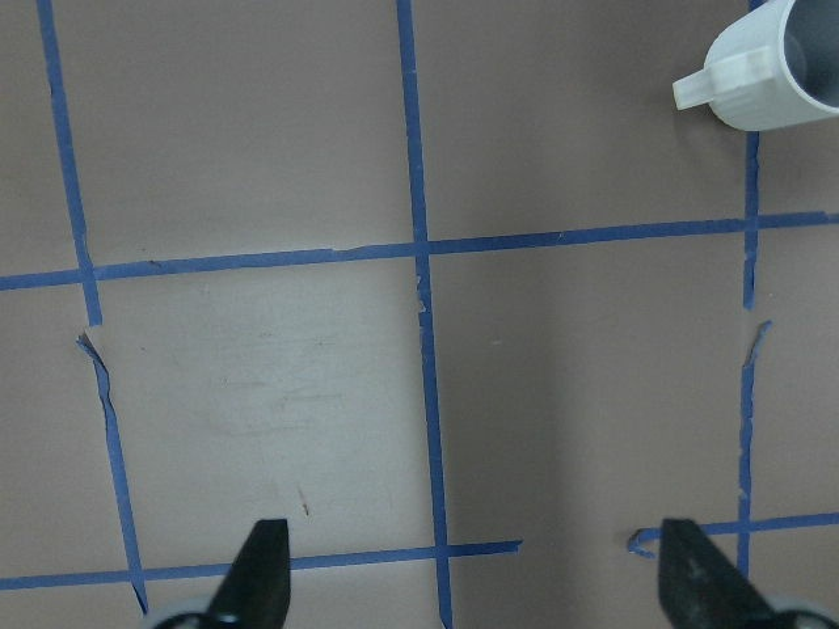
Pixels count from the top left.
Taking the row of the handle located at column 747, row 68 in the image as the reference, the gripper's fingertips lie below it.
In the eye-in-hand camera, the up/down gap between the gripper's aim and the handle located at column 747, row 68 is 0.176m up.
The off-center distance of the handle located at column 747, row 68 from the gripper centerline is 0.170m right.
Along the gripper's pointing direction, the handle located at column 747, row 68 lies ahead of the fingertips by 0.205m.
